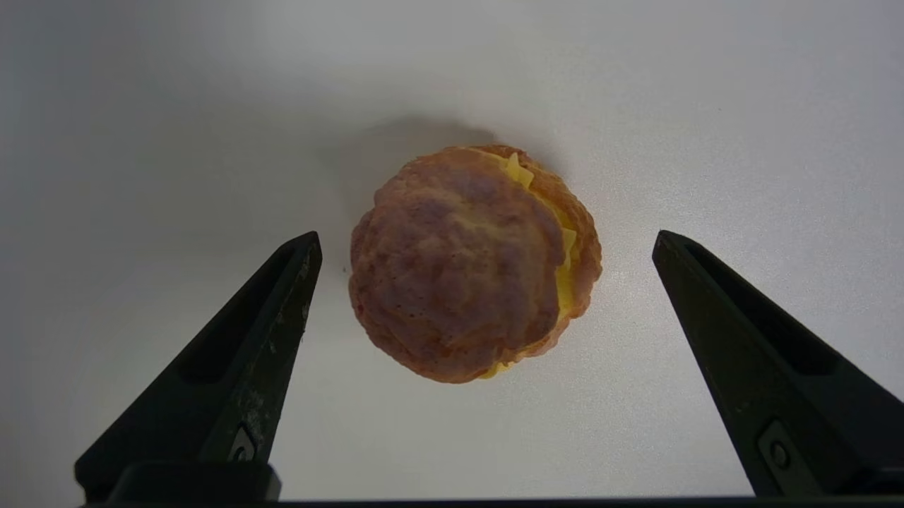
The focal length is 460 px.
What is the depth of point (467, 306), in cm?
11.6
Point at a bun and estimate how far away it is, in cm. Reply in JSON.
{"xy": [474, 262], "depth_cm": 11.3}
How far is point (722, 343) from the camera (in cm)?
9.1
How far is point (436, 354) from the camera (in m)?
0.12
